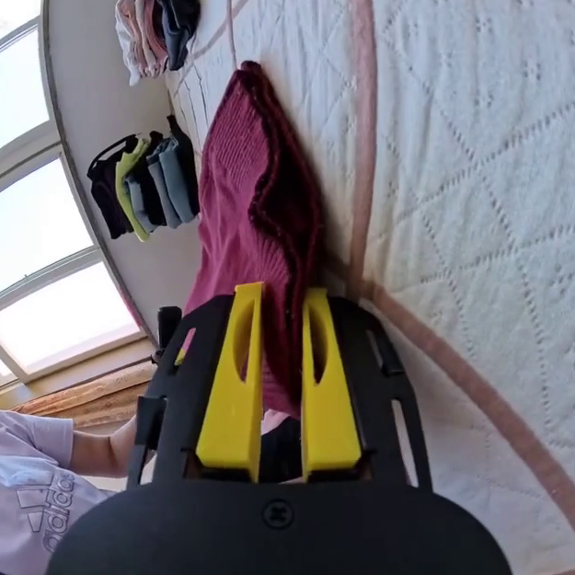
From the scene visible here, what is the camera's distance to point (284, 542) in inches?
1.33

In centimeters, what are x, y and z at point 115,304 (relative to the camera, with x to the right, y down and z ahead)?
(-113.0, 7.9, 146.4)

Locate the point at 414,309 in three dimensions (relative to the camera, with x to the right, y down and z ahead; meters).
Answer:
(0.047, 0.007, 0.087)

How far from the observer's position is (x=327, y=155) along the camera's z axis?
4.13 inches

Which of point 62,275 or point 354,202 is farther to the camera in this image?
point 62,275

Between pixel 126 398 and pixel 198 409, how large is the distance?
188.2 cm

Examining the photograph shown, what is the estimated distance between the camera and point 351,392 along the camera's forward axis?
7.2 centimetres

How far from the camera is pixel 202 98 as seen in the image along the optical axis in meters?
0.31

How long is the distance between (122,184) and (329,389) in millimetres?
778

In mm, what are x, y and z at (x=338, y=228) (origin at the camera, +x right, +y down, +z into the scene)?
(24, -28, 119)

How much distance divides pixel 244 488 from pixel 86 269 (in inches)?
66.49

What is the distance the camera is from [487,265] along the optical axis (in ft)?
0.18

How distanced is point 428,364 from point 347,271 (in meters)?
0.06

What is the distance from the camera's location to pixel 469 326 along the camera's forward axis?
65 millimetres

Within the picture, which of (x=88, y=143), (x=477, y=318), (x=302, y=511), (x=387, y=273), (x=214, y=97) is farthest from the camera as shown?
(x=88, y=143)

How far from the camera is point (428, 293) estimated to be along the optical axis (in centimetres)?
7.9

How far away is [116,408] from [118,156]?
63.65 inches

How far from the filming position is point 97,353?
1.52 meters

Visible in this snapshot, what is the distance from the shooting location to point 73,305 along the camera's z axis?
134.7 centimetres

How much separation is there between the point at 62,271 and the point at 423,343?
5.675ft

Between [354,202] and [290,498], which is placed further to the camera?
[354,202]

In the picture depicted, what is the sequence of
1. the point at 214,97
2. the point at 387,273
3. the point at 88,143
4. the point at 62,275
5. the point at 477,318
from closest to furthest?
the point at 477,318, the point at 387,273, the point at 214,97, the point at 88,143, the point at 62,275

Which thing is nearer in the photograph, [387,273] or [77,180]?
[387,273]
